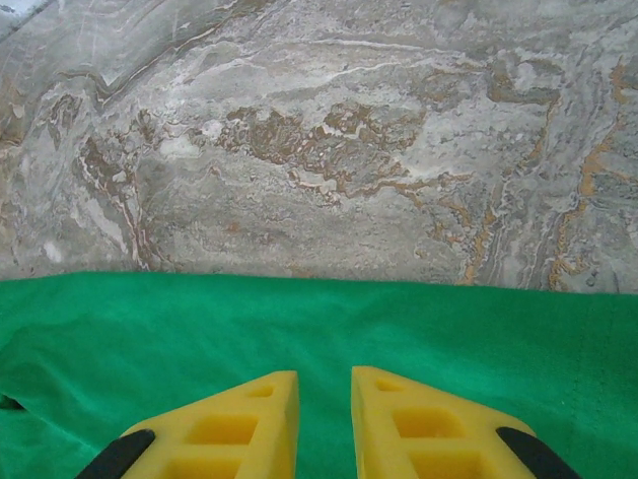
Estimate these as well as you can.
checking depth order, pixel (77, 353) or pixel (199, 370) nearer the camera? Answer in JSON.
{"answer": "pixel (199, 370)"}
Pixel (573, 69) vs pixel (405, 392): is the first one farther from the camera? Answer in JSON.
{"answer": true}
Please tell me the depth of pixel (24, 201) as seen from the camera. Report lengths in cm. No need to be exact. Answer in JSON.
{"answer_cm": 36}
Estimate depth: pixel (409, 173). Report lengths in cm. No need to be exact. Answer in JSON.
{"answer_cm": 17}
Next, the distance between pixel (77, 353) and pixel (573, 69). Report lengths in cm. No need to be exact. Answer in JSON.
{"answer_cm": 31}
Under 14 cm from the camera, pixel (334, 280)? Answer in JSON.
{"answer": false}
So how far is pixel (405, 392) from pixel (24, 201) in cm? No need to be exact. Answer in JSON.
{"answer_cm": 40}
